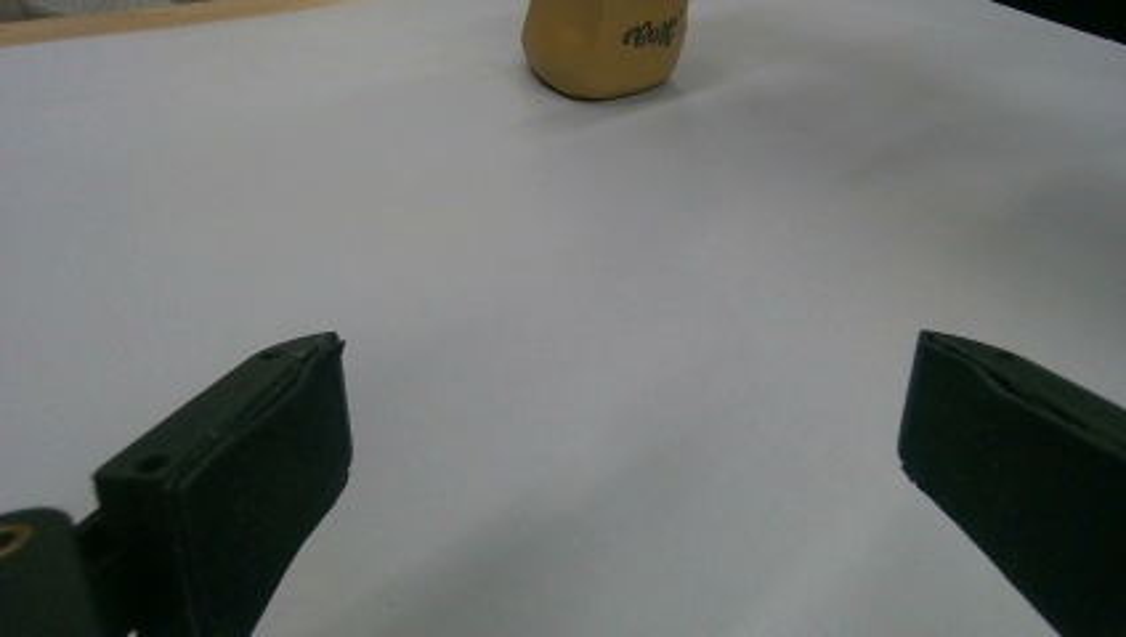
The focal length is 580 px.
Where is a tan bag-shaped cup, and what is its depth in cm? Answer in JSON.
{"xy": [598, 43], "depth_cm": 27.2}
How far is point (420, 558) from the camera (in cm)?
13.2
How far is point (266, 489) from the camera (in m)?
0.068
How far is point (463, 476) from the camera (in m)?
0.147
